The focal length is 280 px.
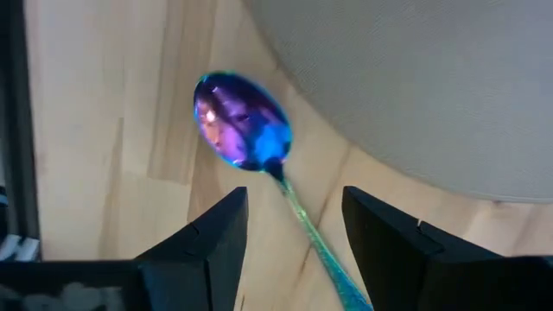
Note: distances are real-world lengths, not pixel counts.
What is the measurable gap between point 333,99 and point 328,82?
0.035ft

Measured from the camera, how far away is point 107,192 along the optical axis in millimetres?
201

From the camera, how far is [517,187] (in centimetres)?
17.9

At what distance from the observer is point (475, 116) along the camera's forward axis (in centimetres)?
16.5

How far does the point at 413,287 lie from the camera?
0.213 feet

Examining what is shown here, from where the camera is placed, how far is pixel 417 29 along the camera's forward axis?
0.491ft

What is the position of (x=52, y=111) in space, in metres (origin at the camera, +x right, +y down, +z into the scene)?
(-0.145, -0.028, 0.182)

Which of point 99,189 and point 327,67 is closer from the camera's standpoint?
point 327,67

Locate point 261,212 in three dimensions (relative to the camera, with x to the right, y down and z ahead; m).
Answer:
(-0.009, 0.041, 0.199)

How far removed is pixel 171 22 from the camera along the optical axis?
158 mm

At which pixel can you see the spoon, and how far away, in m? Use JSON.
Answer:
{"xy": [240, 121], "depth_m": 0.153}

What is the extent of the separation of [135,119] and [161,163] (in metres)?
0.033

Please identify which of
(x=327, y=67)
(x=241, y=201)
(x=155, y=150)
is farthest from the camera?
(x=155, y=150)

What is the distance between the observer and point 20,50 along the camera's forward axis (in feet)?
0.551

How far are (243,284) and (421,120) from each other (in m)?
0.177

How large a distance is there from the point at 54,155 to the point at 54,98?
4.1 cm

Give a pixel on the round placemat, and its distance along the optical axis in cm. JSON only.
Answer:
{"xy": [415, 86], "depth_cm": 16.1}

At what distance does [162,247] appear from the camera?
0.063 metres

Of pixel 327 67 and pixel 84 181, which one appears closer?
pixel 327 67
